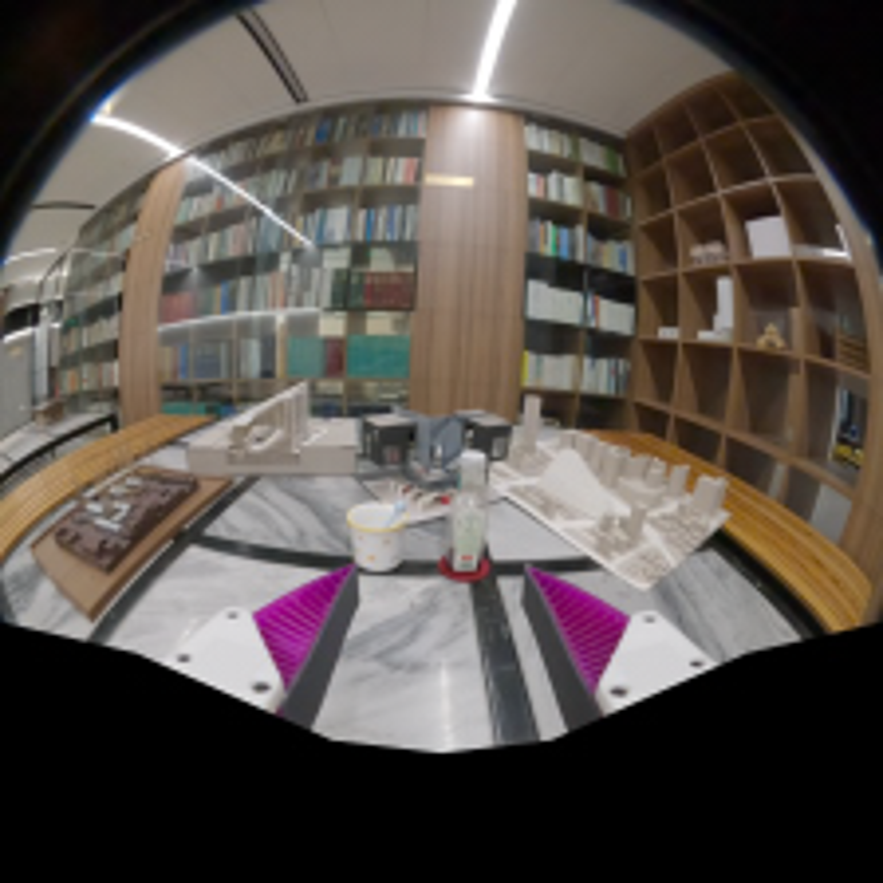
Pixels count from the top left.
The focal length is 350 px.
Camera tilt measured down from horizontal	16°
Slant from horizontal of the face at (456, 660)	0°
